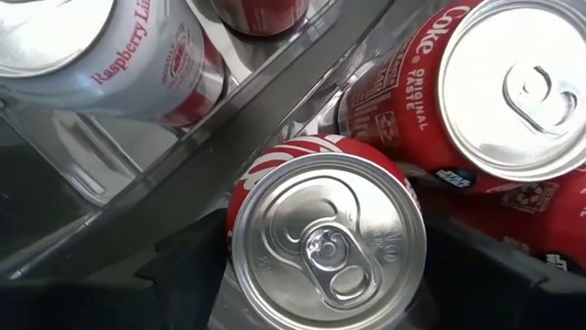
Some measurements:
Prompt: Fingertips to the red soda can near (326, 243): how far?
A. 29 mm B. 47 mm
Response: A

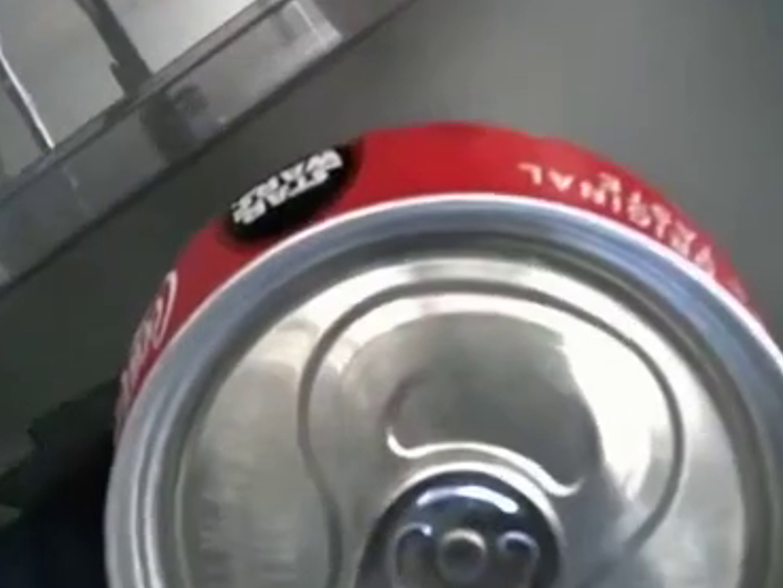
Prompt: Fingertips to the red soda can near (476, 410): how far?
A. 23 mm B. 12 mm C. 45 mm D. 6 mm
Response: C

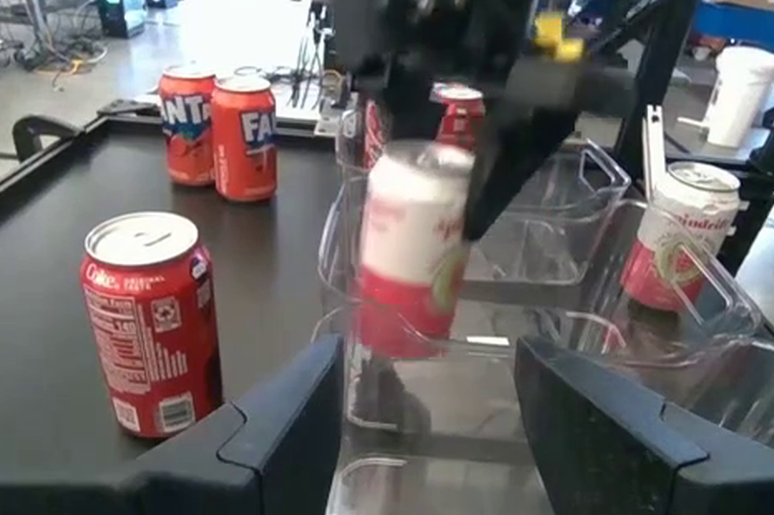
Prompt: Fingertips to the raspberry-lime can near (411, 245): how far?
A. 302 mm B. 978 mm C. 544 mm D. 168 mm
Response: D

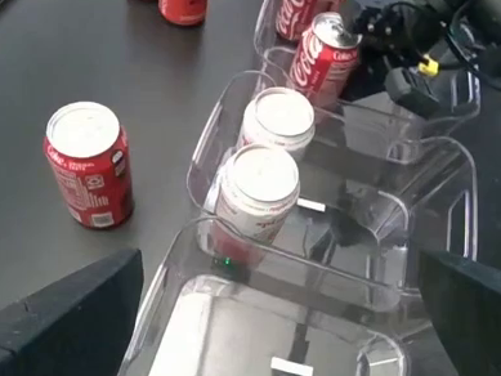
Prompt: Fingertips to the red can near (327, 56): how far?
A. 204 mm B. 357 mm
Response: B

